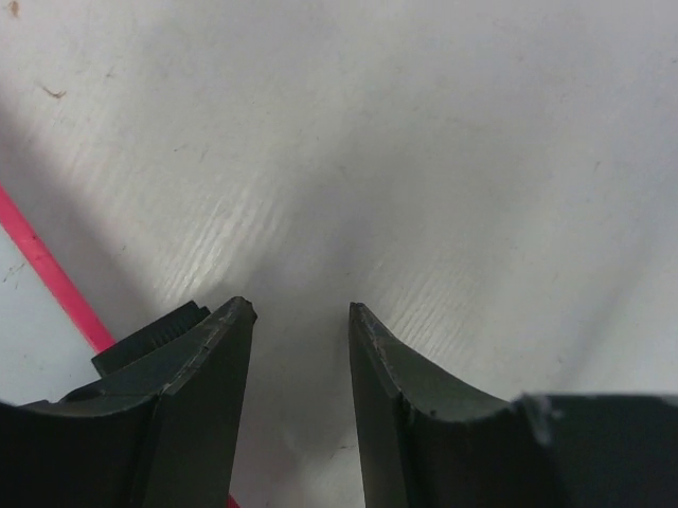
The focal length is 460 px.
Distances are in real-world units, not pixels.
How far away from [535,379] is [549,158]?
0.07 meters

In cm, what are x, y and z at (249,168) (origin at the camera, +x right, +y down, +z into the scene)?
(-2.9, -2.7, 14.4)

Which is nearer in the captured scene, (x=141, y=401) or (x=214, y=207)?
(x=141, y=401)

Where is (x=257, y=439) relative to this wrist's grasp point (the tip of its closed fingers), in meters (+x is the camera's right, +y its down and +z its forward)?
(-0.013, 0.044, 0.002)

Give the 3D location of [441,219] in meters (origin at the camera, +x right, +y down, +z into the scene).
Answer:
(0.033, -0.011, 0.149)

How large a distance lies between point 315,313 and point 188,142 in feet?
0.22

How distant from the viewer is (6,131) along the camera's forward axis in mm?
139

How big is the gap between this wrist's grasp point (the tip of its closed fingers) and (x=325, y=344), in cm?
1.5

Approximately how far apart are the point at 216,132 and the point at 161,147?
0.02 meters

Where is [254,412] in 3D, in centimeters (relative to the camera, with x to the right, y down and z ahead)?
(-2.8, 5.3, 15.0)

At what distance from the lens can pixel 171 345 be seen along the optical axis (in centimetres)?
10.0

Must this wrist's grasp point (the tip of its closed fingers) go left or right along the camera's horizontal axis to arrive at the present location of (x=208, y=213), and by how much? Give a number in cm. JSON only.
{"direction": "left", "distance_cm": 2.8}

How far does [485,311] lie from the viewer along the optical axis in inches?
6.00

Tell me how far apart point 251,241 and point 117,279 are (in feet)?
0.15

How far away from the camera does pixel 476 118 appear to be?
0.15 m

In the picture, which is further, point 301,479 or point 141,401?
point 301,479

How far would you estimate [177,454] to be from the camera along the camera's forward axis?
0.07 meters

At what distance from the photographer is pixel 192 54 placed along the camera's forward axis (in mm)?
141

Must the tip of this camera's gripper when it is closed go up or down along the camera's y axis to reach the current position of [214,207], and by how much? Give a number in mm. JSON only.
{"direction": "up", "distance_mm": 33}

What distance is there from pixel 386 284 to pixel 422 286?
1.2 cm

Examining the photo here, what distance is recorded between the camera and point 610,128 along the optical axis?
0.15 meters

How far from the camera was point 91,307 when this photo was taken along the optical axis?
0.14 metres

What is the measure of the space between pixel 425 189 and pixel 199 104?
0.08 meters

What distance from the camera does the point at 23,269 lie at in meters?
0.14

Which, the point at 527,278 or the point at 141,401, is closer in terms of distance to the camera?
the point at 141,401
